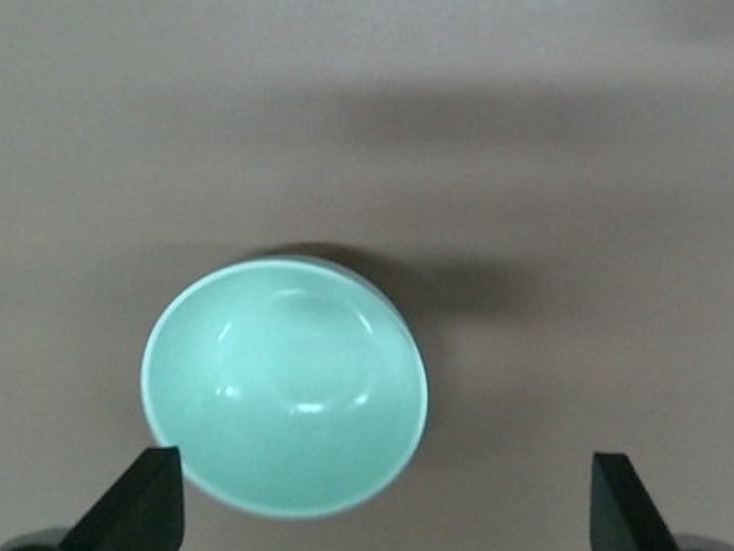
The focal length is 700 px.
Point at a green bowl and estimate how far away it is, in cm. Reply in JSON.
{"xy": [284, 381], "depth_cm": 37.4}
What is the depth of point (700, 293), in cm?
36.3
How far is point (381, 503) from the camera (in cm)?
40.2
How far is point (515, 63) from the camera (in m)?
0.33
